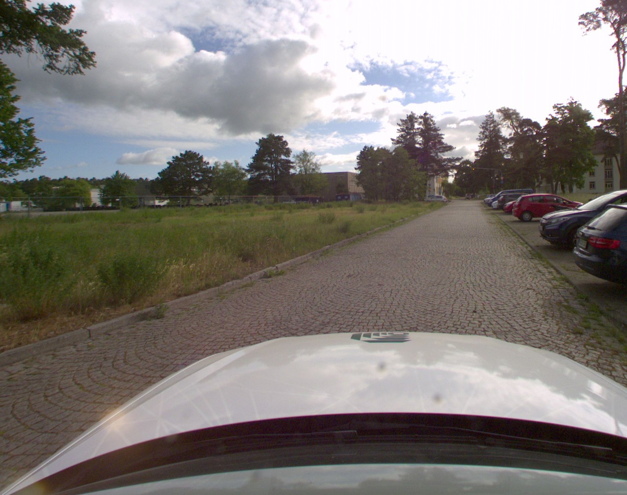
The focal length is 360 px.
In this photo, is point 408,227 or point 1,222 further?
point 1,222

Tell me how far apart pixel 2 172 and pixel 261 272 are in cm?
2549

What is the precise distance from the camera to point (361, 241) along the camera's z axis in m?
12.8

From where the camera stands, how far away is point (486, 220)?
63.9ft

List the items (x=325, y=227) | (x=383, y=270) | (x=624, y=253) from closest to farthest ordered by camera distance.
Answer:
(x=624, y=253) < (x=383, y=270) < (x=325, y=227)

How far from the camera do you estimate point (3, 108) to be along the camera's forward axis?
21.2 meters

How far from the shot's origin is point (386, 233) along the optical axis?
14.7 meters

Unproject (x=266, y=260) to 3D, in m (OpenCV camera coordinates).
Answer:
(-1.03, 0.26, 8.89)

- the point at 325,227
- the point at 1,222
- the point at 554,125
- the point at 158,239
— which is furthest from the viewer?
the point at 554,125

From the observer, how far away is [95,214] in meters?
27.5

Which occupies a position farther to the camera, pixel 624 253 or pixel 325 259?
pixel 325 259

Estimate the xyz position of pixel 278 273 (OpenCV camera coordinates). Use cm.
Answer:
(-70, 54, 825)

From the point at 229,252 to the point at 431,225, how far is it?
11347 mm

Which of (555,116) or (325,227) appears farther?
(555,116)

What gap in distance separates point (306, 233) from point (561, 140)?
66.8 meters

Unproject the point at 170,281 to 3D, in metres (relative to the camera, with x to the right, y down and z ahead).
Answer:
(-2.38, 0.53, 6.83)

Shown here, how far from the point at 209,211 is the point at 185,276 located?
3220 cm

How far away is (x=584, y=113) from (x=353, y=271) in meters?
74.0

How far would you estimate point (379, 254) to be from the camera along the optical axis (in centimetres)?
925

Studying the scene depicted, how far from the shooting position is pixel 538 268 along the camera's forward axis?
7004 millimetres

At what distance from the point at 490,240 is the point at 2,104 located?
82.7 ft

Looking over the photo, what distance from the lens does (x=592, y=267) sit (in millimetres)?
4768

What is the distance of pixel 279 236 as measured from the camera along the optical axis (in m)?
10.4
